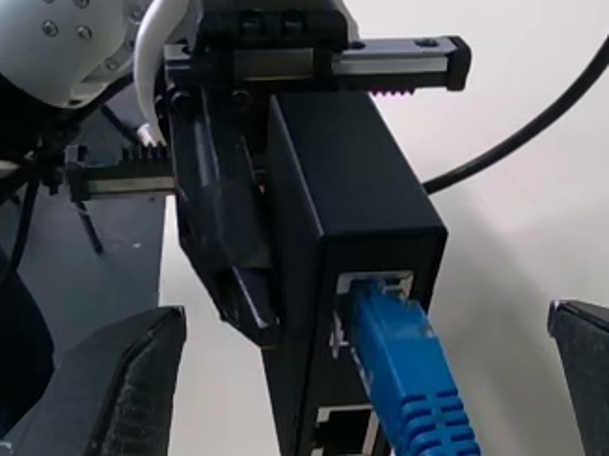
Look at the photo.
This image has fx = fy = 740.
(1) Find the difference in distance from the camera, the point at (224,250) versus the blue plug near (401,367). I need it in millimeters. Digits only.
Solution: 30
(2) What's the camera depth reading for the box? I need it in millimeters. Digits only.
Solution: 115
